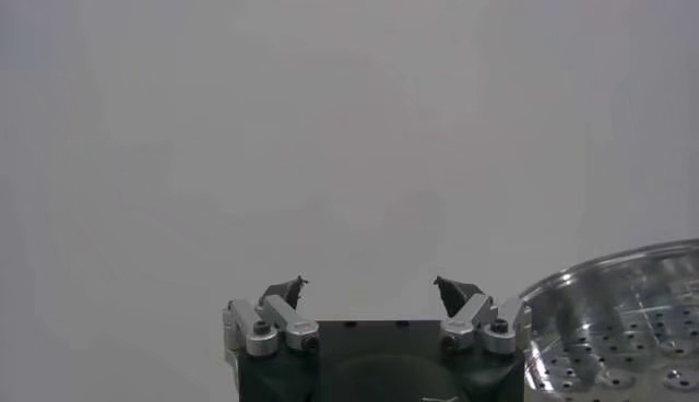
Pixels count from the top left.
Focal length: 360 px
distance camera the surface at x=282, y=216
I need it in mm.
The surface at x=282, y=216 sits about 529 mm away.

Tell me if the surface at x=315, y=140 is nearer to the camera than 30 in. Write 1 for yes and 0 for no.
1

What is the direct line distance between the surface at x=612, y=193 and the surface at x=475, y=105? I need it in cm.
I get 26.6 cm.

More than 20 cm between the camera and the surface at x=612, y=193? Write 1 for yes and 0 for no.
1

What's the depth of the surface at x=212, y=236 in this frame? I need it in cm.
Depth: 52.3 cm.

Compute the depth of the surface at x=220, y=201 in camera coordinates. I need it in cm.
It's about 52.1 cm away.

